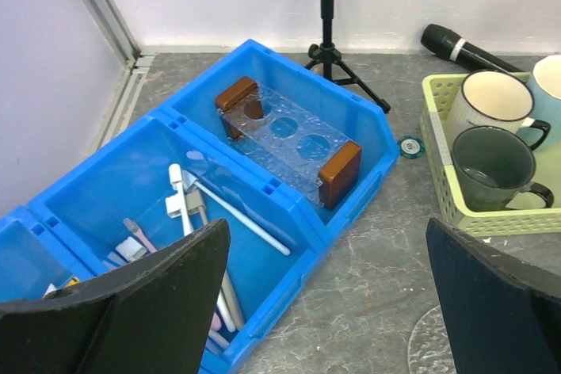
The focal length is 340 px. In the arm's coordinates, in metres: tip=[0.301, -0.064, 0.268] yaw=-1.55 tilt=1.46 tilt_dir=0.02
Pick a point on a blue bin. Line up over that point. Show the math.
Blue bin: at (33, 263)
Spot straight below the gripper: (325, 333)
Gap right in the image: about -0.292 m
Gap up in the image: about 0.056 m
Image right, in the arm's axes = (cos(yaw), sin(yaw)) = (cos(-1.55), sin(-1.55)) = (0.021, -1.000)
Image up, in the arm's axes = (-sin(yaw), cos(yaw)) = (1.000, 0.021)
Move = gap right * image right + gap up * image up = -0.292 * (0.021, -1.000) + 0.056 * (1.000, 0.021) = (0.050, 0.293) m
Target = tip + move = (0.301, -0.064) + (0.050, 0.293) = (0.351, 0.229) m
Length of the move = sqrt(0.050^2 + 0.293^2) = 0.297 m
Lined up before the move (within 0.02 m)? 0.297 >= 0.02, so no
